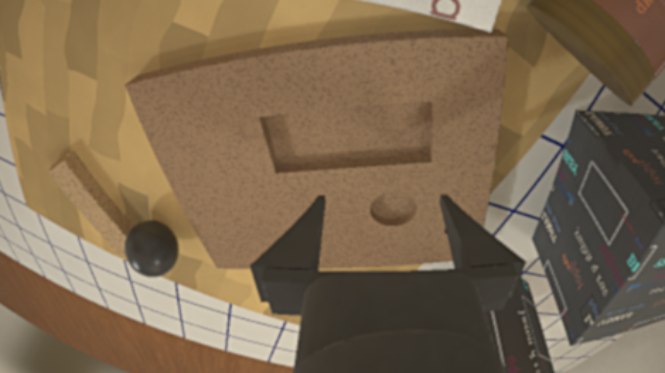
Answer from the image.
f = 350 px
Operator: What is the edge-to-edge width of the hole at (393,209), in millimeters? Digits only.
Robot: 27
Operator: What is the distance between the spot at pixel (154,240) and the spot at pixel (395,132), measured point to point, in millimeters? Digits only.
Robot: 173
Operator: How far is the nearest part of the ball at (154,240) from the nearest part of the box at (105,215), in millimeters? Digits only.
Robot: 8
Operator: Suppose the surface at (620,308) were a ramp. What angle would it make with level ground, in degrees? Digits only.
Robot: 0
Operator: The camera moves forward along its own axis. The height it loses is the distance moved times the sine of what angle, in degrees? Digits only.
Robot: 50
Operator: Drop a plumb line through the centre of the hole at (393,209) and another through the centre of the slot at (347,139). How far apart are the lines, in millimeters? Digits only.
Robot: 53
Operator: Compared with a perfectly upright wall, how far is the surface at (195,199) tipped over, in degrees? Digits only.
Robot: 90
